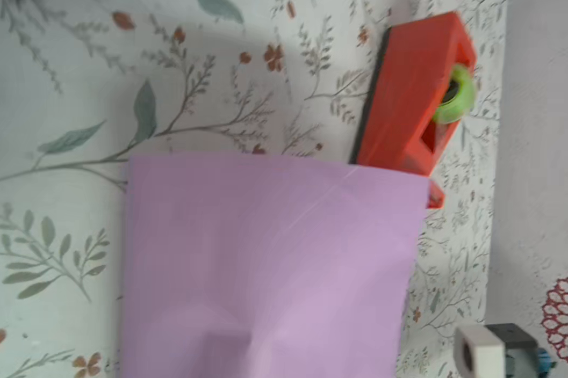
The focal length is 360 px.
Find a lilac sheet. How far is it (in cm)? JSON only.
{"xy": [270, 247], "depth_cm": 15.0}
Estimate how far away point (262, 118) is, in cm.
23.8
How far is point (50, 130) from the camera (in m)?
0.154
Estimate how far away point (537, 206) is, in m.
0.631
